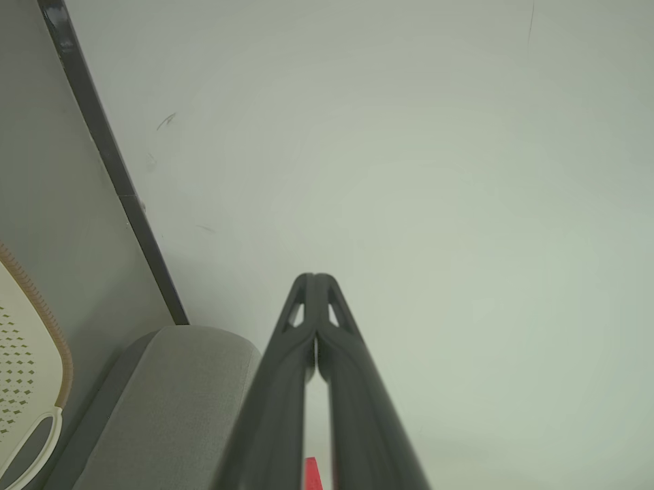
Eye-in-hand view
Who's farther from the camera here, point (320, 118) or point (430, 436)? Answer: Point (430, 436).
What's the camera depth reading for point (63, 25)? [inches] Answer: 24.0 inches.
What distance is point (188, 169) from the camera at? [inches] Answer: 29.8 inches.
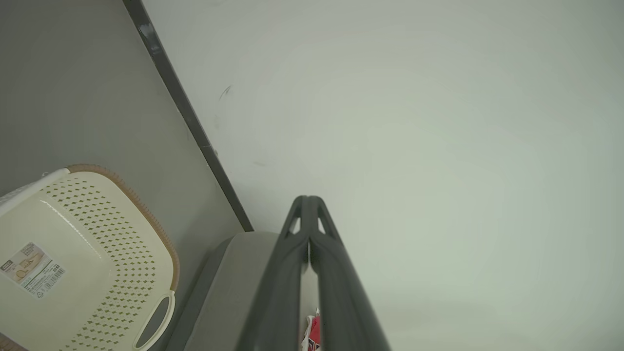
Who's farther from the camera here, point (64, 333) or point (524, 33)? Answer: Point (524, 33).
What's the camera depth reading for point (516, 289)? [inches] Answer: 41.4 inches.
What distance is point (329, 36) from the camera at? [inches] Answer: 25.4 inches.
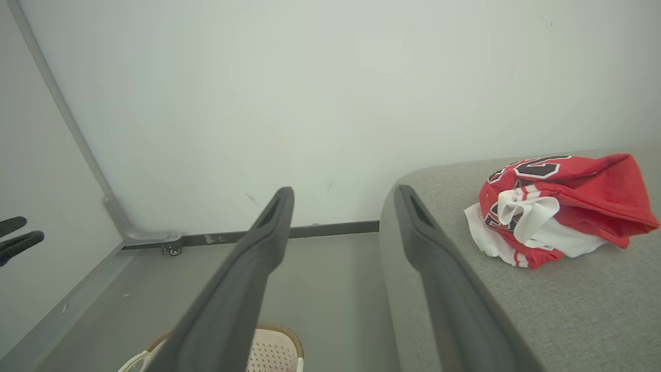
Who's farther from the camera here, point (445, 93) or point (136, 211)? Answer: Point (136, 211).
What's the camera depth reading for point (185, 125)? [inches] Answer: 31.2 inches.
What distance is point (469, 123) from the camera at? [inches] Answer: 29.3 inches.
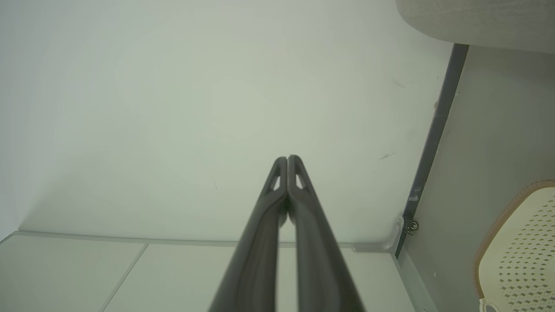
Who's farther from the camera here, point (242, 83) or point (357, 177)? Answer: Point (357, 177).
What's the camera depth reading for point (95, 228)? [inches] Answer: 44.6 inches.
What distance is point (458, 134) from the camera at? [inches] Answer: 27.9 inches.
